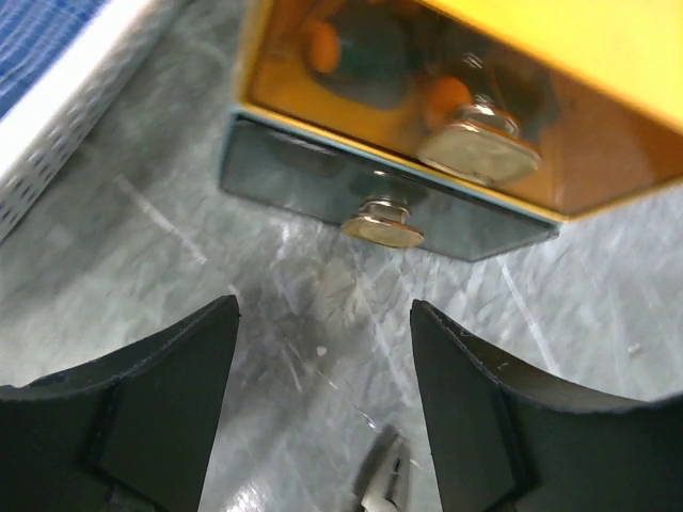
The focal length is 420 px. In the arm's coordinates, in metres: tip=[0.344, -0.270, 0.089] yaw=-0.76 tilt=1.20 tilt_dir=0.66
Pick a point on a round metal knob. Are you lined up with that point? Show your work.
Round metal knob: at (378, 224)
Going straight down, the gripper lands at: (279, 331)
Error right in the picture ≈ 0.032 m
Error up in the picture ≈ 0.044 m
Picture right, in the arm's axes = (cos(yaw), sin(yaw)) = (cos(-0.76), sin(-0.76)) = (0.725, -0.689)
Picture up, in the arm's axes = (-sin(yaw), cos(yaw)) = (0.689, 0.725)
Move = error right × picture right + error up × picture up = 0.032 × (0.725, -0.689) + 0.044 × (0.689, 0.725) = (0.054, 0.010) m
Goal = tip + move = (0.344, -0.270) + (0.054, 0.010) = (0.398, -0.260) m
Length of the move = √(0.054² + 0.010²) = 0.055 m
Lined up (within 0.02 m)? 0.055 ≥ 0.02, so no
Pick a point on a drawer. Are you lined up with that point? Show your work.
Drawer: at (275, 168)
Going straight down, the gripper lands at: (279, 331)
Error right in the picture ≈ -0.016 m
Error up in the picture ≈ 0.065 m
Picture right, in the arm's axes = (cos(yaw), sin(yaw)) = (cos(-0.76), sin(-0.76)) = (0.725, -0.689)
Picture up, in the arm's axes = (-sin(yaw), cos(yaw)) = (0.689, 0.725)
Move = error right × picture right + error up × picture up = -0.016 × (0.725, -0.689) + 0.065 × (0.689, 0.725) = (0.033, 0.058) m
Goal = tip + move = (0.344, -0.270) + (0.033, 0.058) = (0.377, -0.212) m
Length of the move = √(0.033² + 0.058²) = 0.067 m
Lined up (within 0.02 m)? 0.067 ≥ 0.02, so no
